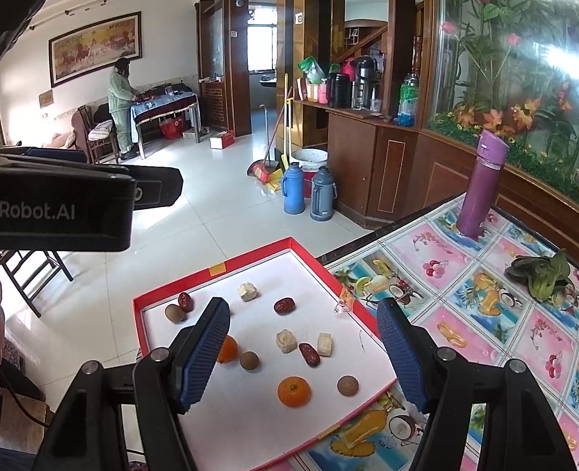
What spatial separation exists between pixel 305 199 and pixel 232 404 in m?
1.808

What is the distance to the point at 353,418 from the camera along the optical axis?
0.744 ft

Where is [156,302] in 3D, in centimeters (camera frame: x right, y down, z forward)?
(-19.0, 9.5, 33.5)

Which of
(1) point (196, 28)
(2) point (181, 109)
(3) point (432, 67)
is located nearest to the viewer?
(3) point (432, 67)

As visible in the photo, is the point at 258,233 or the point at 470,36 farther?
the point at 258,233

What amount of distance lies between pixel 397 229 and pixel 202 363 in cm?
45.7

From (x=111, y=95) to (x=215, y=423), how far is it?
3.849 meters

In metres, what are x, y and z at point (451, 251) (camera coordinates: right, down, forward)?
(0.307, 0.032, 0.436)

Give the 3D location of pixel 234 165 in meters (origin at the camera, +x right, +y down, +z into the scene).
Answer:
(-0.587, -0.735, 2.690)

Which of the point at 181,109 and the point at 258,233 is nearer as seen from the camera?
the point at 258,233

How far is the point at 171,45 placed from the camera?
350.9 centimetres

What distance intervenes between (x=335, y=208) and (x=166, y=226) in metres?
1.260

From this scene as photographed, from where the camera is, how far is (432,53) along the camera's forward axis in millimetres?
1000

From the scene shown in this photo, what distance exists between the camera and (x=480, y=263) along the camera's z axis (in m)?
0.403

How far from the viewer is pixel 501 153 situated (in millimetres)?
353

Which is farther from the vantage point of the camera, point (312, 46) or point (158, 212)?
point (158, 212)

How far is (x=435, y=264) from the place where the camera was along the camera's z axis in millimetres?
412

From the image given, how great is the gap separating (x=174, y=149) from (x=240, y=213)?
208.6 cm

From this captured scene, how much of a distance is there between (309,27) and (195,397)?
2.191 m

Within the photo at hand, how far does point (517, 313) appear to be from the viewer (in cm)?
30.2

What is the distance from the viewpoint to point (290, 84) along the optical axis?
1.860 meters

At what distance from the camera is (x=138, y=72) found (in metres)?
3.478

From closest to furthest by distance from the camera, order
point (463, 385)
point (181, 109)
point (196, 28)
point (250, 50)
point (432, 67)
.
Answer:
point (463, 385), point (432, 67), point (181, 109), point (196, 28), point (250, 50)
